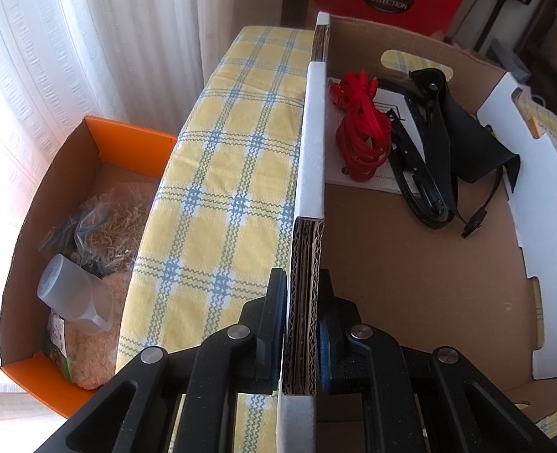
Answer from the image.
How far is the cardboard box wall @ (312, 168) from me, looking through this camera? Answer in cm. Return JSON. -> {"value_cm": 10.0}
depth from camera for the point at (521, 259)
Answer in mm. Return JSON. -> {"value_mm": 146}
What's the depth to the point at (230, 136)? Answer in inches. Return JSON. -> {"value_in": 7.1}
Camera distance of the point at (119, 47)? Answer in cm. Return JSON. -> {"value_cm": 24.3}
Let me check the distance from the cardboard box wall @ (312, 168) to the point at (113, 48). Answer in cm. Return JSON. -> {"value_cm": 31.4}
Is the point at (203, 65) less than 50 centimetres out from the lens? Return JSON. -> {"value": true}
